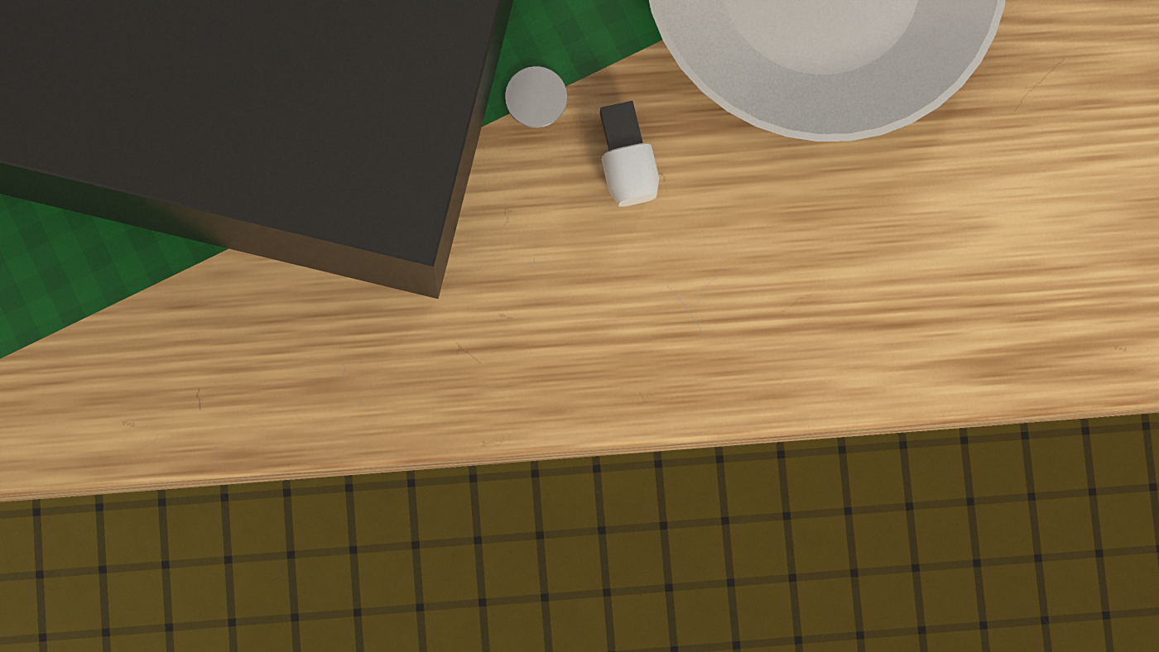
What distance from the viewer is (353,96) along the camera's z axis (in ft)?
2.983

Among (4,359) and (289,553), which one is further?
(289,553)

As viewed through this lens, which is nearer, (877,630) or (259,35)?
(259,35)

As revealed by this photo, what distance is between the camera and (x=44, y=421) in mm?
960

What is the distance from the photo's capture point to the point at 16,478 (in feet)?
3.137

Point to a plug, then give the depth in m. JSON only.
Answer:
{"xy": [627, 157], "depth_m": 0.964}

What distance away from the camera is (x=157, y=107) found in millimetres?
906

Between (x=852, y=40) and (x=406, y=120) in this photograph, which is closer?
(x=406, y=120)

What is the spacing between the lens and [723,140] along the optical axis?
0.985 metres

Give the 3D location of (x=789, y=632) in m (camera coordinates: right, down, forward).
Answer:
(0.139, 0.203, 1.660)

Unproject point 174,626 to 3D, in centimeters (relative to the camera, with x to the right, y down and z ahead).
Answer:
(-26.6, 19.8, 164.8)

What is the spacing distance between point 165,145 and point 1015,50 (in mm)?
338

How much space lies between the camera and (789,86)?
98.0 centimetres

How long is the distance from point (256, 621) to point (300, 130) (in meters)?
0.797

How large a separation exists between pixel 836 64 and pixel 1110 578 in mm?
779

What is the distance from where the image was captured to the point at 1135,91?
39.12 inches

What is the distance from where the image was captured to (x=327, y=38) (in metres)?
0.912

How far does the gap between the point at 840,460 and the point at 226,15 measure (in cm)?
84.9
